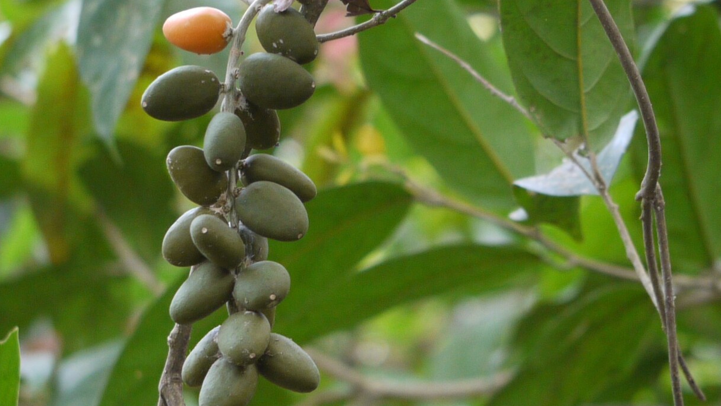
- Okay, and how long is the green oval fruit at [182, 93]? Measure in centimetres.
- About 2.1 centimetres
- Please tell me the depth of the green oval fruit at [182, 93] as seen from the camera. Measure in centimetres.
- About 39.9 centimetres
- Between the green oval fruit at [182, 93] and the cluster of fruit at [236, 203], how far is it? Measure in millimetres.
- About 32 millimetres
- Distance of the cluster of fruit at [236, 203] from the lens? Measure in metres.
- About 0.395 metres
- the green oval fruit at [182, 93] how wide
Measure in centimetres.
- About 1.4 centimetres
